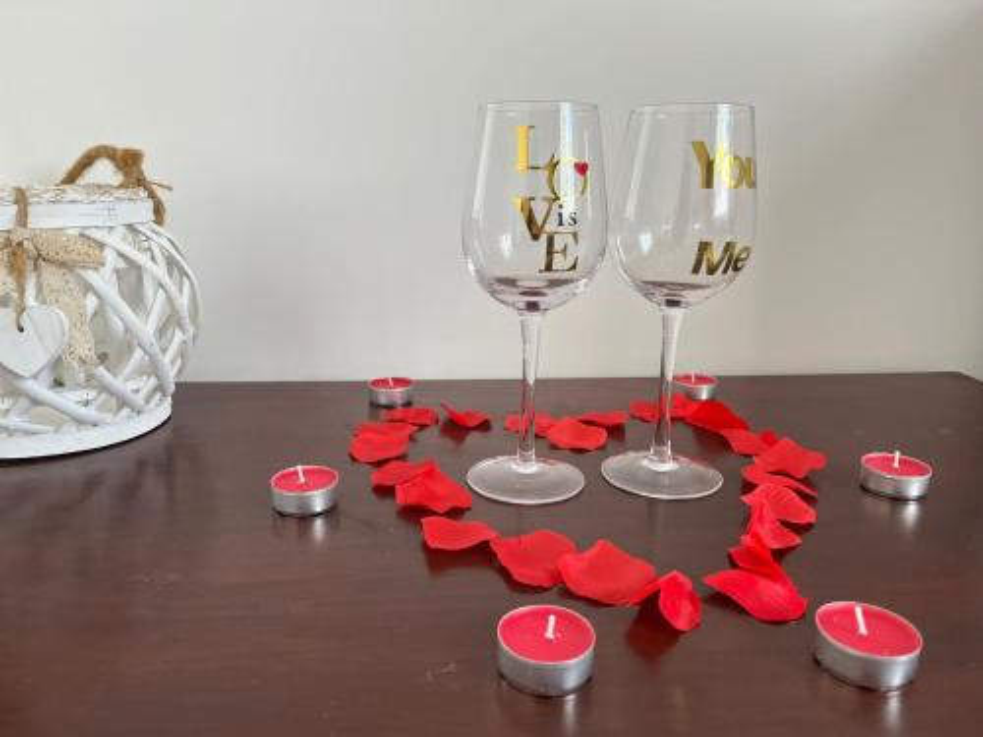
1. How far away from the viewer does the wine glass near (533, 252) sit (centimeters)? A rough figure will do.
About 56 centimeters.
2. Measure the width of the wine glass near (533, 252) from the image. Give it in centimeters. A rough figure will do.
It measures about 7 centimeters.
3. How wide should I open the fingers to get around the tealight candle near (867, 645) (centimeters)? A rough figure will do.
Around 4 centimeters across.
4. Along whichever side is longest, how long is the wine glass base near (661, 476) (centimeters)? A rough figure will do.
6 centimeters.
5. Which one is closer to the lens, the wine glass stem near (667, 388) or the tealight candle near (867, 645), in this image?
It looks like the tealight candle is nearer.
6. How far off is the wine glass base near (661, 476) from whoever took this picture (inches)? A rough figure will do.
23 inches or so.
